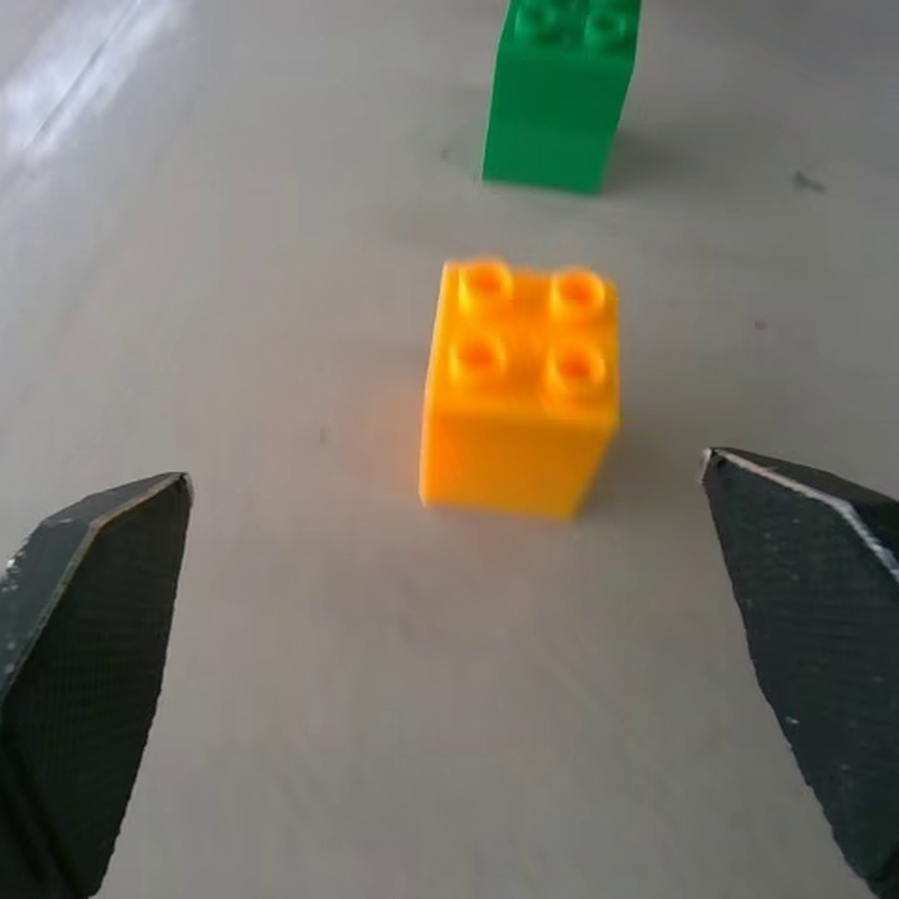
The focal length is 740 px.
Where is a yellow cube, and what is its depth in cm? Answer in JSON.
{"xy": [519, 412], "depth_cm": 12.0}
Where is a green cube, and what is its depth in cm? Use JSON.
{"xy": [564, 55], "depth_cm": 16.6}
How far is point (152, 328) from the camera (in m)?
0.17
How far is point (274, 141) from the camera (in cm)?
20.2
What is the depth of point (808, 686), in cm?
7.7
